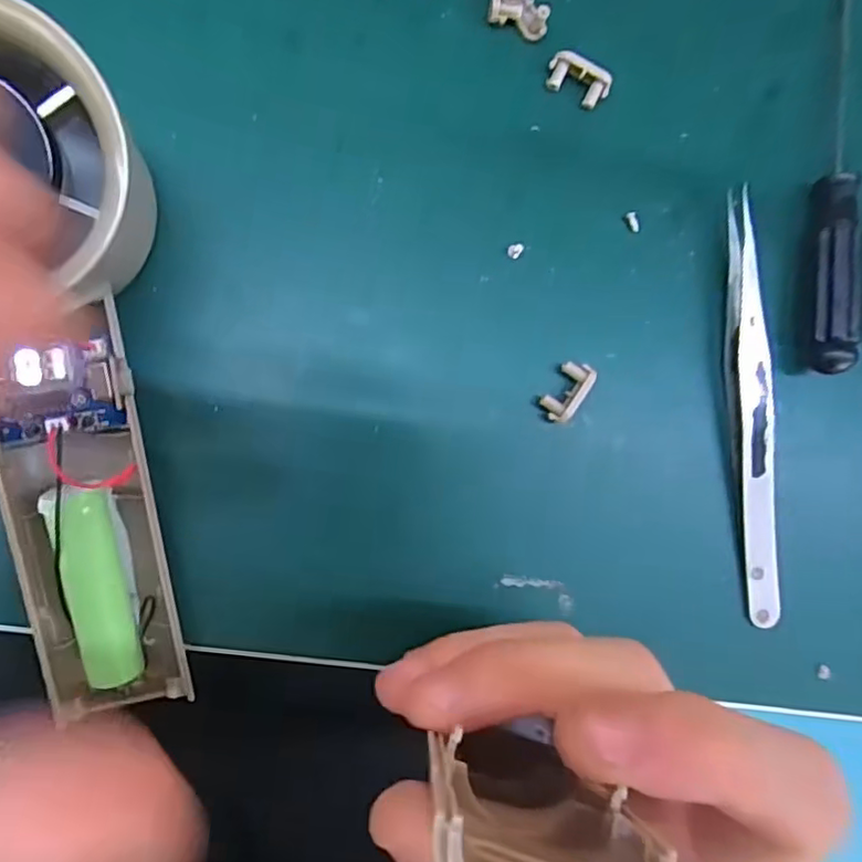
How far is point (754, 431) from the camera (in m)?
0.189
